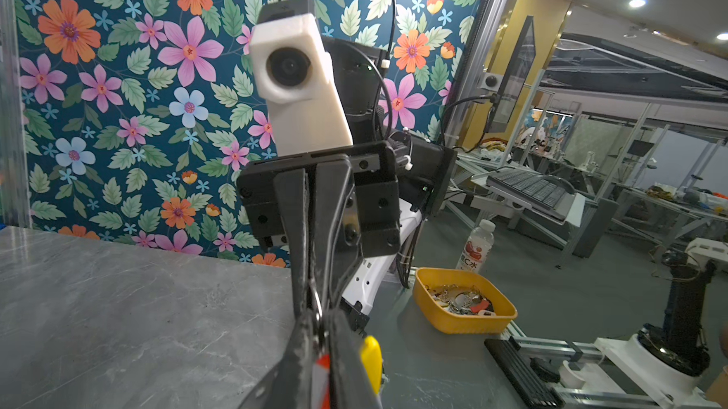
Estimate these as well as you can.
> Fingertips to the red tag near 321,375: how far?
1.1in
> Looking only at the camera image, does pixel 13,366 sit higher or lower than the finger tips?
lower
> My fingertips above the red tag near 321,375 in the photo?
yes
